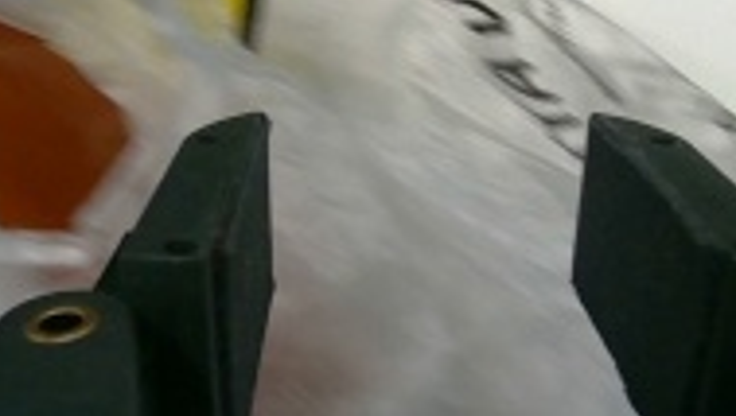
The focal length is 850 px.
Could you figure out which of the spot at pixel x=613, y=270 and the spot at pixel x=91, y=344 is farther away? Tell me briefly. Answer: The spot at pixel x=613, y=270 is further.
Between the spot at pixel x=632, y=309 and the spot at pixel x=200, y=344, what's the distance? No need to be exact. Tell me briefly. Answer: The distance is about 5 centimetres.
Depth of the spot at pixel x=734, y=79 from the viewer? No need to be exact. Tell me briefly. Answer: About 30 centimetres from the camera.
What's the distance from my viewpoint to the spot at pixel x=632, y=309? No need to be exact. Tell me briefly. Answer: 9 centimetres, roughly.
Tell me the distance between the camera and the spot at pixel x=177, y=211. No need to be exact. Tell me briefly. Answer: It's 8 centimetres away.
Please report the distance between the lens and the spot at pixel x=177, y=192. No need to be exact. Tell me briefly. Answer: 9 centimetres, roughly.
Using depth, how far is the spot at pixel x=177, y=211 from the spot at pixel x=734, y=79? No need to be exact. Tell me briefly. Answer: I'd say 27 centimetres.
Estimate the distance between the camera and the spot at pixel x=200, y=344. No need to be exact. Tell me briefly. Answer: Looks like 8 centimetres.
